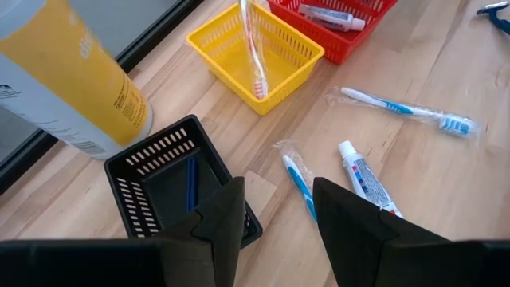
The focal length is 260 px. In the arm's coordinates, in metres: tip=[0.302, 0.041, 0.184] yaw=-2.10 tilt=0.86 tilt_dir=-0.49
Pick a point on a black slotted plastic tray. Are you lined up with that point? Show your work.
Black slotted plastic tray: pixel (146, 171)
Going straight down, the gripper lands at: (275, 251)
Error right in the image ≈ -0.154 m
Error up in the image ≈ 0.089 m
Image right, in the arm's axes = (cos(yaw), sin(yaw)) = (cos(-2.10), sin(-2.10)) = (-0.505, -0.863)
Image up, in the arm's axes = (-sin(yaw), cos(yaw)) = (0.863, -0.505)
Move = error right × image right + error up × image up = -0.154 × (-0.505, -0.863) + 0.089 × (0.863, -0.505) = (0.155, 0.088) m
New position = tip + move = (0.302, 0.041) + (0.155, 0.088) = (0.457, 0.129) m
Length of the move = √(0.155² + 0.088²) = 0.178 m
Lined up (within 0.02 m)? 0.178 ≥ 0.02, so no
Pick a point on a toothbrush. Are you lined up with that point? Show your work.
Toothbrush: pixel (457, 126)
Going straight down, the gripper lands at: (275, 251)
Error right in the image ≈ 0.225 m
Error up in the image ≈ 0.135 m
Image right, in the arm's axes = (cos(yaw), sin(yaw)) = (cos(-2.10), sin(-2.10)) = (-0.505, -0.863)
Image up, in the arm's axes = (-sin(yaw), cos(yaw)) = (0.863, -0.505)
Move = error right × image right + error up × image up = 0.225 × (-0.505, -0.863) + 0.135 × (0.863, -0.505) = (0.003, -0.262) m
New position = tip + move = (0.302, 0.041) + (0.003, -0.262) = (0.305, -0.221) m
Length of the move = √(0.003² + (-0.262)²) = 0.262 m
Lined up (within 0.02 m)? 0.262 ≥ 0.02, so no
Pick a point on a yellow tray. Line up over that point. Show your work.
Yellow tray: pixel (292, 53)
Going straight down, the gripper lands at: (275, 251)
Error right in the image ≈ 0.032 m
Error up in the image ≈ 0.252 m
Image right, in the arm's axes = (cos(yaw), sin(yaw)) = (cos(-2.10), sin(-2.10)) = (-0.505, -0.863)
Image up, in the arm's axes = (-sin(yaw), cos(yaw)) = (0.863, -0.505)
Move = error right × image right + error up × image up = 0.032 × (-0.505, -0.863) + 0.252 × (0.863, -0.505) = (0.201, -0.155) m
New position = tip + move = (0.302, 0.041) + (0.201, -0.155) = (0.503, -0.114) m
Length of the move = √(0.201² + (-0.155)²) = 0.254 m
Lined up already (within 0.02 m)? 0.254 ≥ 0.02, so no
